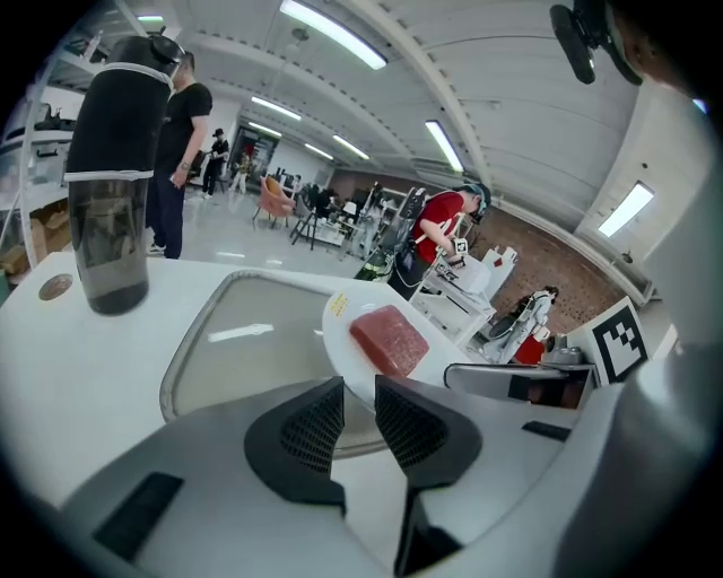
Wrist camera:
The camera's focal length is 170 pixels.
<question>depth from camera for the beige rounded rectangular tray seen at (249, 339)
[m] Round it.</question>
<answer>0.17</answer>
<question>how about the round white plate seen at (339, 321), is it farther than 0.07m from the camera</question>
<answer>yes</answer>
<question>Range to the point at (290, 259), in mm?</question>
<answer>2270</answer>
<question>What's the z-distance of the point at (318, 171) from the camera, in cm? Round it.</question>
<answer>474</answer>
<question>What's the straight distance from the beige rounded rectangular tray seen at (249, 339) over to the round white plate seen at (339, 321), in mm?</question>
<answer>114</answer>
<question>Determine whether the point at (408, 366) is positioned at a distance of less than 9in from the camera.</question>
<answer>yes</answer>
